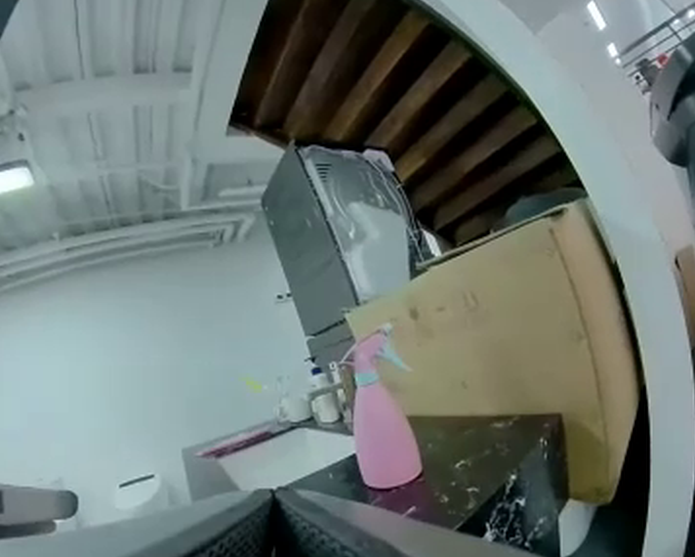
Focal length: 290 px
<question>Quick one: depth of the surface at (500, 262)? Answer in a sentence.</question>
<answer>As far as I can tell, the surface at (500, 262) is 1.5 ft from the camera.</answer>
<question>which one closer to camera, the surface at (207, 391) or the surface at (328, 83)? Answer in a sentence.</question>
<answer>Measured from the camera, the closer of the surface at (207, 391) and the surface at (328, 83) is the surface at (328, 83).</answer>
<question>Distance from camera: which is greater, the surface at (520, 403) or the surface at (84, 384)? Answer in a sentence.</question>
<answer>Given the surface at (520, 403) and the surface at (84, 384), the farther one from the lens is the surface at (84, 384).</answer>
<question>Can you measure the surface at (98, 190) to the surface at (520, 403)? Answer in a sentence.</question>
<answer>A string stretched from the surface at (98, 190) to the surface at (520, 403) would measure 9.5 ft.</answer>
<question>The surface at (98, 190) — depth? Answer in a sentence.</question>
<answer>From where the picture was taken, the surface at (98, 190) is about 6.3 ft away.</answer>
<question>Report the point-to-point distance between the surface at (500, 262) and the surface at (328, 83). Answer in a sentence.</question>
<answer>The distance separating the surface at (500, 262) and the surface at (328, 83) is roughly 6.0 ft.</answer>
<question>In this picture, how far from the camera is the surface at (301, 98)? Answer in a sentence.</question>
<answer>The estimated depth of the surface at (301, 98) from the camera is 6.3 ft.</answer>
<question>Based on this photo, what's the distance between the surface at (84, 384) and the surface at (207, 391)? Answer in a sentence.</question>
<answer>distance from the surface at (84, 384) to the surface at (207, 391) is roughly 3.7 ft</answer>
